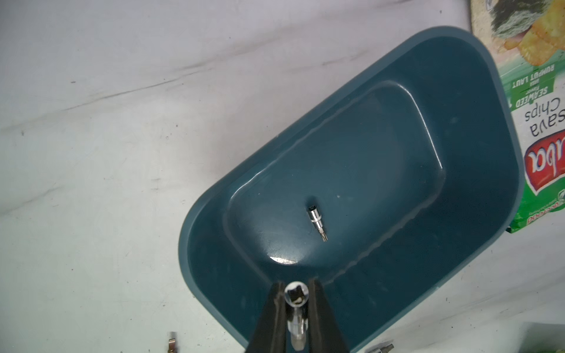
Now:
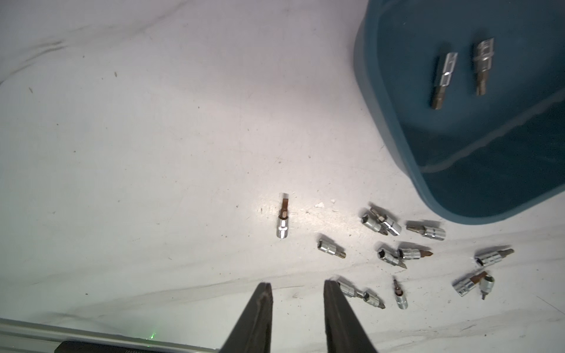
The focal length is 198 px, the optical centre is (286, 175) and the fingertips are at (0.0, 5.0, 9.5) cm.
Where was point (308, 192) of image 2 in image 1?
[197, 327]
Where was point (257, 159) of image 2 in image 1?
[139, 306]
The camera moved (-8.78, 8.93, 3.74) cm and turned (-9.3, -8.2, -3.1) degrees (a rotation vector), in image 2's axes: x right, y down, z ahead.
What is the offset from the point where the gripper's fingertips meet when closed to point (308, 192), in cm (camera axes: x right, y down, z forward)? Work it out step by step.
Match in image 1: (197, 327)
Lens distortion: small, but non-square pixels can throw off triangulation
Depth by eye ≈ 19.5 cm
Right of the camera = (x - centre x) · depth / focal length = (308 - 286) · 19.5 / 198 = 2.2 cm
Down from the camera = (y - centre y) · depth / focal length = (192 - 175) · 19.5 / 198 = 1.7 cm
Offset = (right, down, depth) - fingertips = (2.2, 1.7, 19.5) - (0.0, 5.0, 9.5) = (2.2, -3.3, 10.0) cm
If I closed now, would that point be between the fingertips? no
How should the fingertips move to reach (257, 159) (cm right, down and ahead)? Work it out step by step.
Match in image 1: (139, 306)
Lens distortion: small, but non-square pixels can throw off triangulation
Depth by eye ≈ 18.3 cm
Right of the camera = (x - centre x) · depth / focal length = (257 - 286) · 18.3 / 198 = -2.7 cm
Down from the camera = (y - centre y) · depth / focal length = (159 - 175) · 18.3 / 198 = -1.5 cm
Offset = (right, down, depth) - fingertips = (-2.7, -1.5, 18.3) - (0.0, 5.0, 9.5) = (-2.7, -6.5, 8.8) cm
If I closed now, would that point be between the fingertips? no
